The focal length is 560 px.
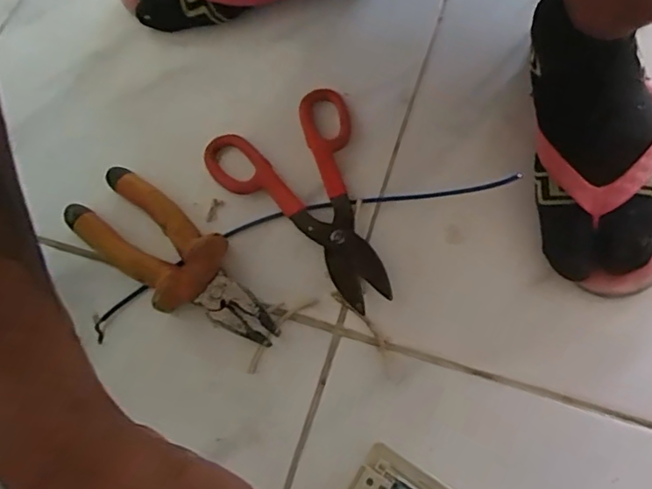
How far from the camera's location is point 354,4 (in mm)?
512

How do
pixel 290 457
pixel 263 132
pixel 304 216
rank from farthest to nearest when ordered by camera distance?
pixel 263 132 > pixel 304 216 > pixel 290 457

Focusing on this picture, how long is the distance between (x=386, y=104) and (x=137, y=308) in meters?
0.261

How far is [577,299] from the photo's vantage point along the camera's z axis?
1.295 ft

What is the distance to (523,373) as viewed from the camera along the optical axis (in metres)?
0.387

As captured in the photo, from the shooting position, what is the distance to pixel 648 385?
375 millimetres

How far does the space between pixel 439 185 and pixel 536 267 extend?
3.92 inches

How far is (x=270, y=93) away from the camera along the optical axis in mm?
485

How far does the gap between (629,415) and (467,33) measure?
0.339 m

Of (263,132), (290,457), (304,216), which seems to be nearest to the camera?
(290,457)

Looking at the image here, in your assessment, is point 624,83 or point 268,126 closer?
point 624,83

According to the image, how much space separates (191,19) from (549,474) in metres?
0.466

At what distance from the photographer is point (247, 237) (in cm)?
44.0

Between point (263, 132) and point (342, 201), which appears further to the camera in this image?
point (263, 132)

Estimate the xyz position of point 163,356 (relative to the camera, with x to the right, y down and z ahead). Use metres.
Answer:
(-0.118, 0.081, 0.424)

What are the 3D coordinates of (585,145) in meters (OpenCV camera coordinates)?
(0.197, -0.075, 0.404)

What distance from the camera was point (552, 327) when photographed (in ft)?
1.287

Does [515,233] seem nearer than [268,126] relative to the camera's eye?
Yes

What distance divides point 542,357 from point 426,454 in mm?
106

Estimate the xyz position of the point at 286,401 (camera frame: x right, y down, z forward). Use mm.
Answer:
(-26, 109, 398)

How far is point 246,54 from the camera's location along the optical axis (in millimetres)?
490

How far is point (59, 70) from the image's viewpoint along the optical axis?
513 mm

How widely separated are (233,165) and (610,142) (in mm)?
293
